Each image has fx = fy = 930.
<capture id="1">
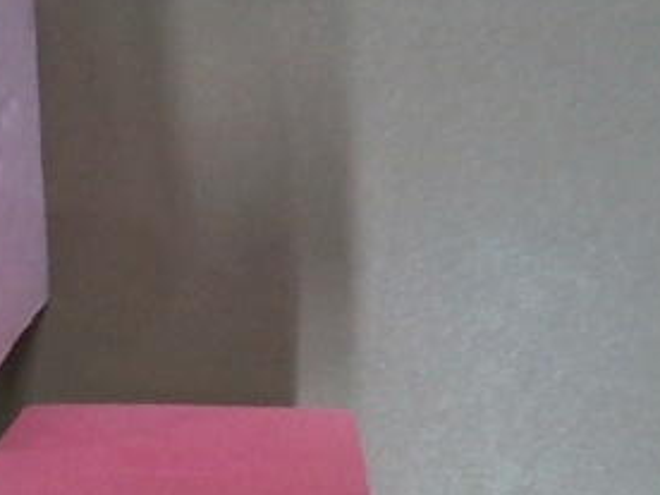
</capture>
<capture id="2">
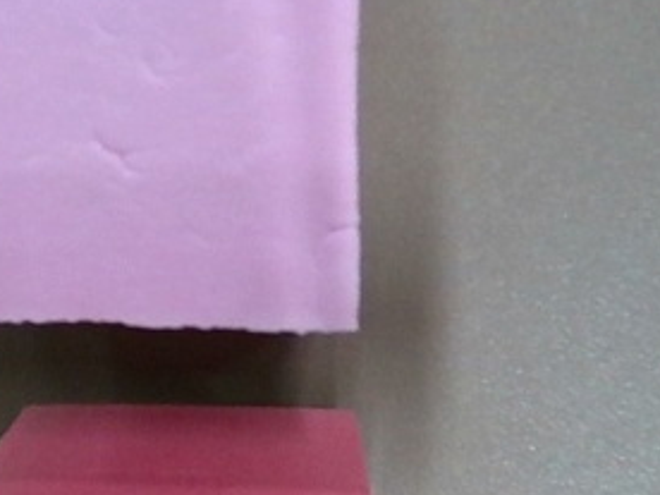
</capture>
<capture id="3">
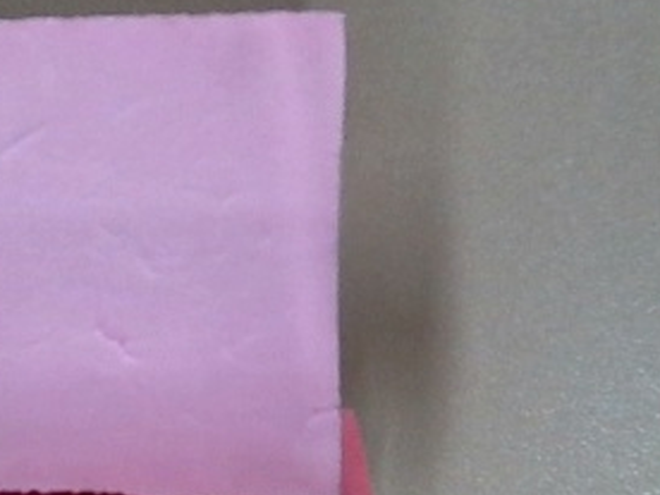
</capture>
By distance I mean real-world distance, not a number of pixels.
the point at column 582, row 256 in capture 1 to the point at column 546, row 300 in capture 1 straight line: 0.011m
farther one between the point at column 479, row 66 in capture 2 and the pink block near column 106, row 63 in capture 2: the point at column 479, row 66 in capture 2
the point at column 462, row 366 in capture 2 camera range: 0.175m
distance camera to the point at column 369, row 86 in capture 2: 0.168m
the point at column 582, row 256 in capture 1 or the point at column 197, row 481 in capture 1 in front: the point at column 197, row 481 in capture 1
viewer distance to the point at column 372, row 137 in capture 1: 0.189m
